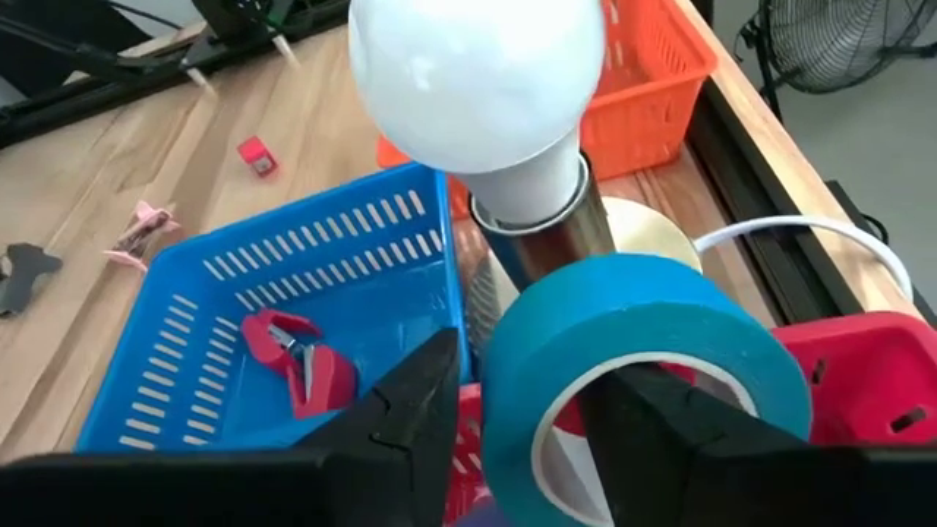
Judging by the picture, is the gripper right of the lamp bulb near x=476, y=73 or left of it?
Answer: right
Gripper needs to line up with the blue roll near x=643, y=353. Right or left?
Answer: right
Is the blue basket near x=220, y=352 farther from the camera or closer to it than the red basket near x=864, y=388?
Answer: farther
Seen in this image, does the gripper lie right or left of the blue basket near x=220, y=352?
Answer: right
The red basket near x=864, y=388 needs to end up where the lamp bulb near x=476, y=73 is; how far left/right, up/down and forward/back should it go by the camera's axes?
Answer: left by 10.5 cm, up by 7.2 cm and back by 3.3 cm
